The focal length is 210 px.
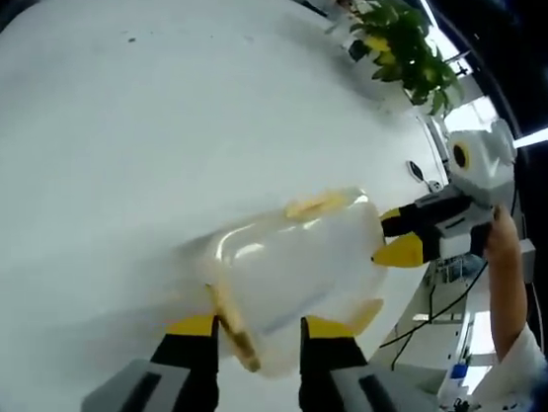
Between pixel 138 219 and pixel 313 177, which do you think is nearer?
pixel 138 219

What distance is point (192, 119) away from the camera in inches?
7.77

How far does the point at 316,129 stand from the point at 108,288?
1.083 ft

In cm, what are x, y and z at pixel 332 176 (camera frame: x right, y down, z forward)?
(8.5, -4.4, 29.5)

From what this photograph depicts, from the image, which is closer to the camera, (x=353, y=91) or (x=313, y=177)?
(x=313, y=177)

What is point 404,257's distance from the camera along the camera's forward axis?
14.9 cm

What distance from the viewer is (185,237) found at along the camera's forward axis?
6.54 inches

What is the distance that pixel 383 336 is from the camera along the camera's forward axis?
11.42 inches

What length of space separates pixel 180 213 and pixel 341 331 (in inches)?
6.01

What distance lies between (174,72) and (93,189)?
0.559ft

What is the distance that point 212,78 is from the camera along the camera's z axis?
0.226 meters

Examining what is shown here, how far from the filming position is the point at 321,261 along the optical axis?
206 millimetres

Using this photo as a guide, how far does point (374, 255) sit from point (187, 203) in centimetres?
17.7

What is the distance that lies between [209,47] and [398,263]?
0.366 m

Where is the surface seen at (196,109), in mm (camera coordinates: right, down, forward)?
(-84, -109, 203)

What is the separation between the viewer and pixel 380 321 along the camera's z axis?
0.291m

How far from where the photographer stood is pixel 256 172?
0.223 m

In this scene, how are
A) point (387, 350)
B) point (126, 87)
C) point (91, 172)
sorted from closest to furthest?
point (91, 172) → point (126, 87) → point (387, 350)

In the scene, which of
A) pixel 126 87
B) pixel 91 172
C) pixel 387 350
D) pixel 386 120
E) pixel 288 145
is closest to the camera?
pixel 91 172

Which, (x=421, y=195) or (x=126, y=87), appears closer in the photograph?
(x=126, y=87)

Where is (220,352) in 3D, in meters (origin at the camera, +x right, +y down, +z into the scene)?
(-0.047, 0.133, 0.152)

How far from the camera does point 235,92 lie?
0.786 ft

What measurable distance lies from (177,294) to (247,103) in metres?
0.233
